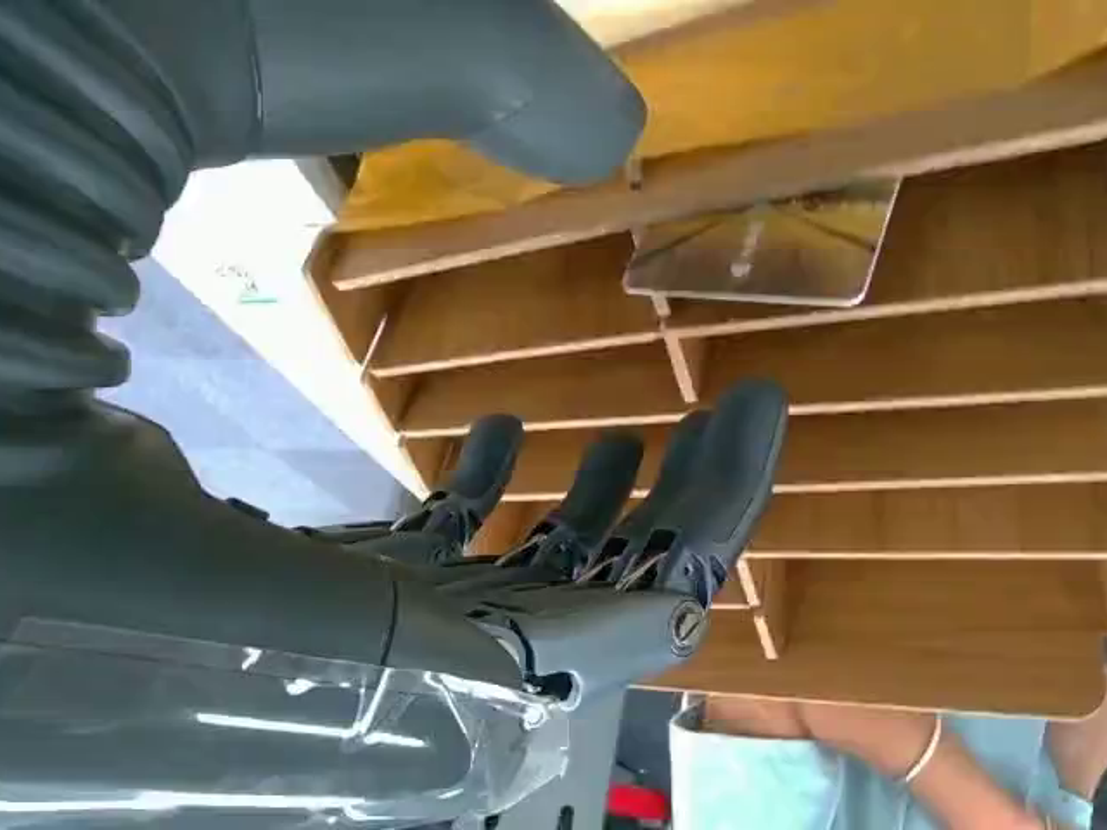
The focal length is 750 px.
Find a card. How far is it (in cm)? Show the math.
Position in the image: (767, 248)
Edge pixels: (635, 243), (877, 243)
Span in the image = 877 − 635 = 242 px
True span ≈ 5.7 cm
Distance = focal length × true span ÷ span in the image = 750 × 5.7 ÷ 242 = 17.7 cm
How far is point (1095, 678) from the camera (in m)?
0.242
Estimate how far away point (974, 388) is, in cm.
18.6
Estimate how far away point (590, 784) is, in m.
1.047
